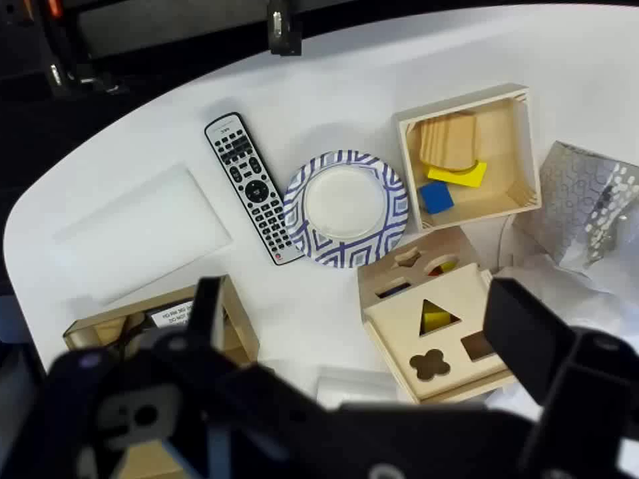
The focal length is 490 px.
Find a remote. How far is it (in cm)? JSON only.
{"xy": [229, 137], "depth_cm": 59.5}
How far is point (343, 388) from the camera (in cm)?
71.1
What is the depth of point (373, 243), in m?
0.618
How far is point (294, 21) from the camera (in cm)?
47.9
